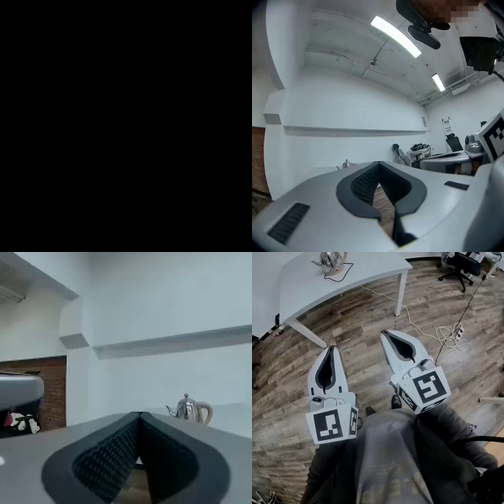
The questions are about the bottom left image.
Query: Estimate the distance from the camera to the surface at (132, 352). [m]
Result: 1.77 metres.
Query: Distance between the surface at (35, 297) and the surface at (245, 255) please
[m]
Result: 3.43 metres.
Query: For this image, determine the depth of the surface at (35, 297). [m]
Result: 2.54 metres.
